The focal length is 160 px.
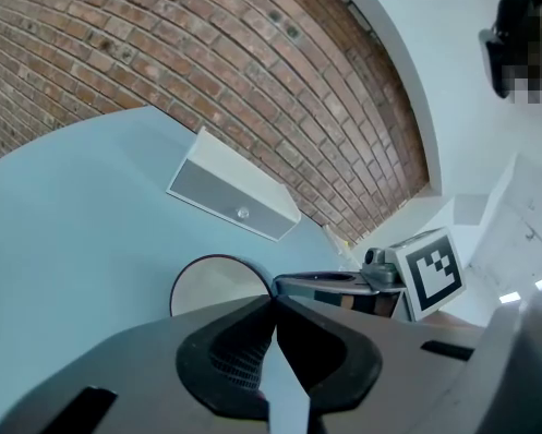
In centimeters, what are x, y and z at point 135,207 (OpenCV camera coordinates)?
(-16.3, -1.1, 16.6)

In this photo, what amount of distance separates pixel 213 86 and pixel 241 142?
0.633 ft

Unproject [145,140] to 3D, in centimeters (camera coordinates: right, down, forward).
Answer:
(-24.4, -15.1, 25.7)

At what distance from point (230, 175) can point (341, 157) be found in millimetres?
533

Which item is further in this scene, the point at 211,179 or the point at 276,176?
the point at 276,176

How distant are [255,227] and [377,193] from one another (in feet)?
2.462

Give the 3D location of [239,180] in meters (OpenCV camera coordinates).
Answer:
(-0.050, -0.058, 0.254)

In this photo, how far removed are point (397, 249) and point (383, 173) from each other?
2.479 ft

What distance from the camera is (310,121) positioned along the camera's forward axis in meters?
0.507

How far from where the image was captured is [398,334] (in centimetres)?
4.9

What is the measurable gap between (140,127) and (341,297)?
45.2cm

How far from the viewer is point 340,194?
725mm

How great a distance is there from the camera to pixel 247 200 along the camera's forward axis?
0.868 feet

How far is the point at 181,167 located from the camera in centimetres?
20.1

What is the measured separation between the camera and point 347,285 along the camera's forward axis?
143 mm

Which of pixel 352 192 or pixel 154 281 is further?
pixel 352 192

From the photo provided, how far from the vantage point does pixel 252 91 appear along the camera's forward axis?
42.1 cm

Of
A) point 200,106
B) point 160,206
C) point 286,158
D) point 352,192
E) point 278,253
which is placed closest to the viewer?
point 160,206

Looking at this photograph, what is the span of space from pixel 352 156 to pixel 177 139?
62.7 cm

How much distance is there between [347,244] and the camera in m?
0.932

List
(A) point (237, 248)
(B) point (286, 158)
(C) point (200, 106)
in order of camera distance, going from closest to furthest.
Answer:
(A) point (237, 248), (C) point (200, 106), (B) point (286, 158)

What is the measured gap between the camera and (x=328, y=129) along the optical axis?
533mm

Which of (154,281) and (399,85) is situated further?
(399,85)
